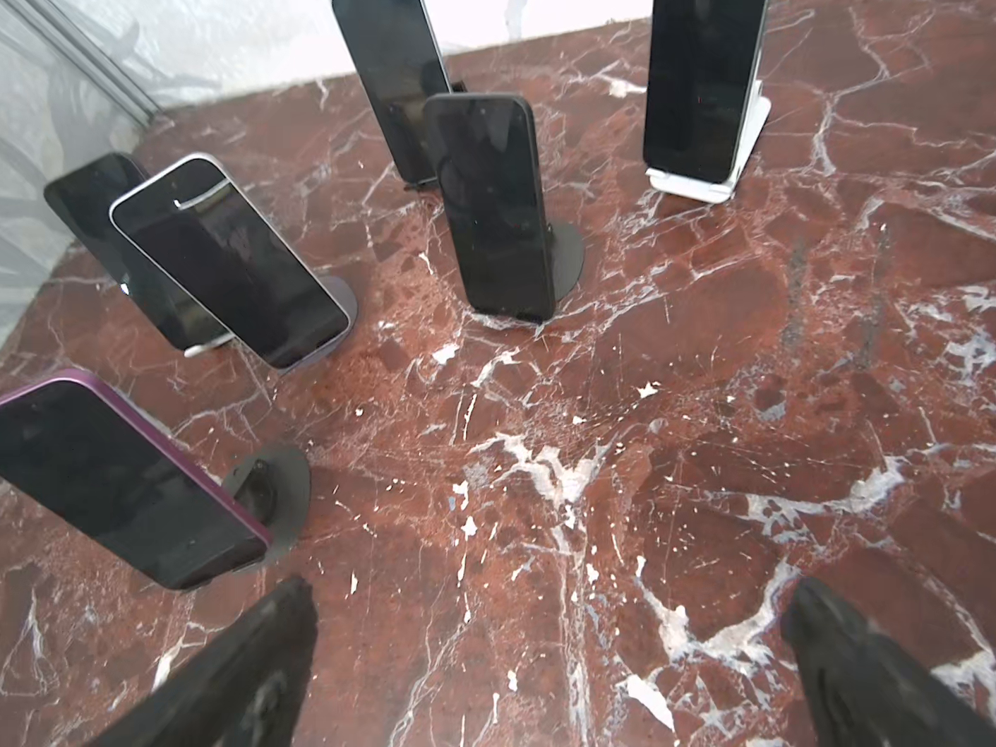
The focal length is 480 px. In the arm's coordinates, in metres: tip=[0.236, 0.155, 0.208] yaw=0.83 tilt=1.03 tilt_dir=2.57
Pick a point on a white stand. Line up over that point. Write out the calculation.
White stand: pixel (714, 192)
Where the gripper would land: (642, 618)
Gap right in the picture ≈ 0.087 m
Gap up in the picture ≈ 0.265 m
Picture right, in the arm's axes = (cos(yaw), sin(yaw)) = (cos(0.83), sin(0.83)) = (0.675, 0.738)
Picture up, in the arm's axes = (-sin(yaw), cos(yaw)) = (-0.738, 0.675)
Move = gap right * picture right + gap up * picture up = 0.087 * (0.675, 0.738) + 0.265 * (-0.738, 0.675) = (-0.137, 0.243) m
Goal = tip + move = (0.236, 0.155) + (-0.137, 0.243) = (0.099, 0.398) m
Length of the move = sqrt((-0.137)^2 + 0.243^2) = 0.279 m
Lined up before the move (within 0.02 m)? 0.279 >= 0.02, so no
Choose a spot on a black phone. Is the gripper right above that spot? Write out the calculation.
Black phone: pixel (484, 148)
Where the gripper would land: (642, 618)
Gap right in the picture ≈ -0.054 m
Gap up in the picture ≈ 0.227 m
Picture right, in the arm's axes = (cos(yaw), sin(yaw)) = (cos(0.83), sin(0.83)) = (0.675, 0.738)
Picture up, in the arm's axes = (-sin(yaw), cos(yaw)) = (-0.738, 0.675)
Move = gap right * picture right + gap up * picture up = -0.054 * (0.675, 0.738) + 0.227 * (-0.738, 0.675) = (-0.204, 0.113) m
Goal = tip + move = (0.236, 0.155) + (-0.204, 0.113) = (0.032, 0.268) m
Length of the move = sqrt((-0.204)^2 + 0.113^2) = 0.233 m
Lined up (within 0.02 m)? 0.233 >= 0.02, so no
